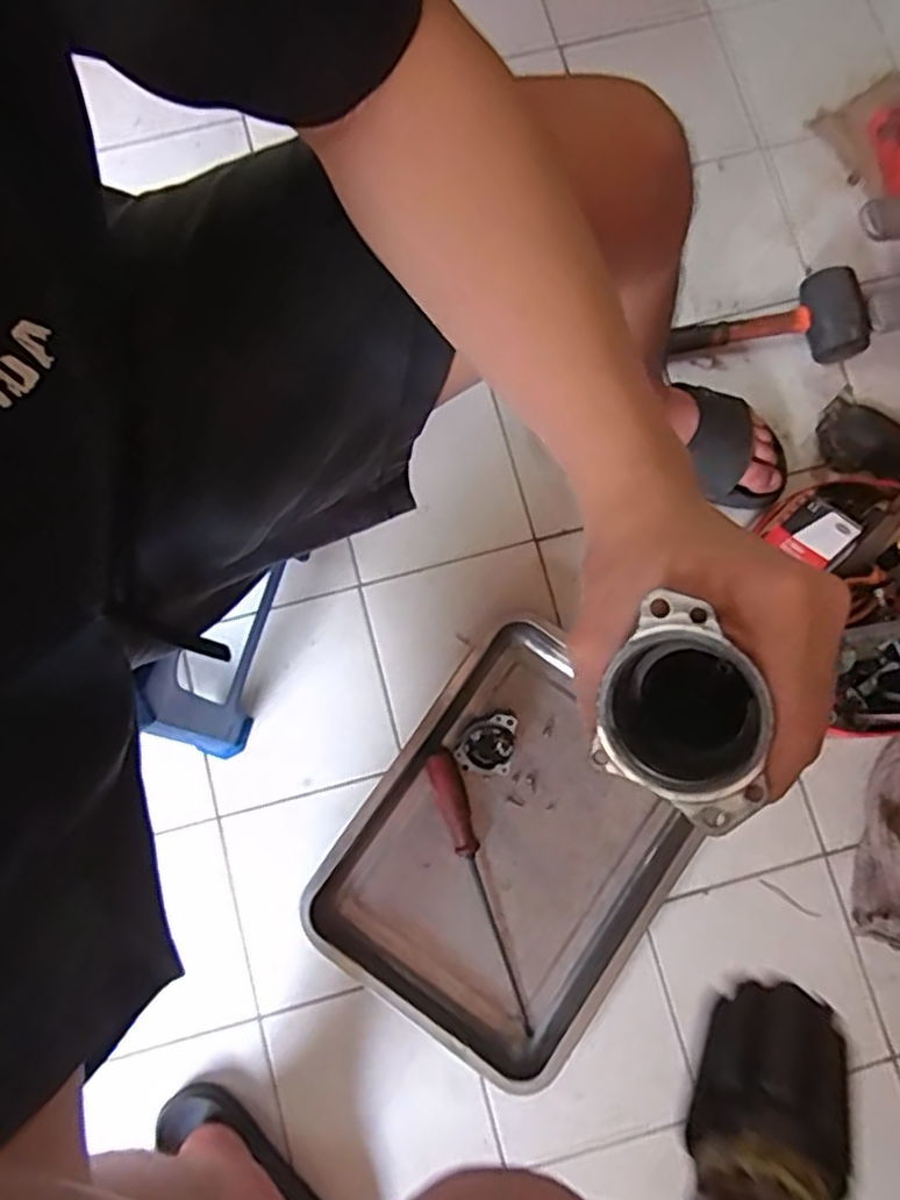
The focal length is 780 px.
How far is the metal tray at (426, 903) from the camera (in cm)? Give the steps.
Opposite edges: (557, 634), (328, 960)
Physical size: about 40.1 cm
Size in the image = sqrt((557 - 328)^2 + (960 - 634)^2) = 398 px
Distance from the camera = focal length * physical size / size in the image = 780 * 40.1 / 398 = 78.6 cm
